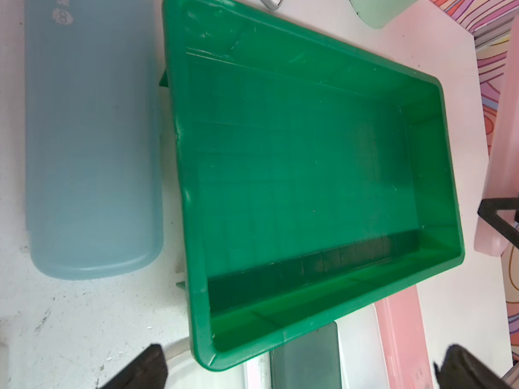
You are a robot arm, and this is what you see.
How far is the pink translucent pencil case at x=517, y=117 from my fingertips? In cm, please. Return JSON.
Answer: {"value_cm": 29.3}
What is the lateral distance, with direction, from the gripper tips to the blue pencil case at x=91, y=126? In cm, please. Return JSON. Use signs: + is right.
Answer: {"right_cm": -14.1}
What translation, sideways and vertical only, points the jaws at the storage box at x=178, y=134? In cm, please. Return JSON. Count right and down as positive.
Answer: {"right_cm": -7.9, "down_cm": -4.0}
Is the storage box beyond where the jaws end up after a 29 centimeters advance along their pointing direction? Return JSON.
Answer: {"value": false}
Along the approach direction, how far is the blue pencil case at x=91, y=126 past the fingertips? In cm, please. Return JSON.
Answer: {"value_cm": 12.9}
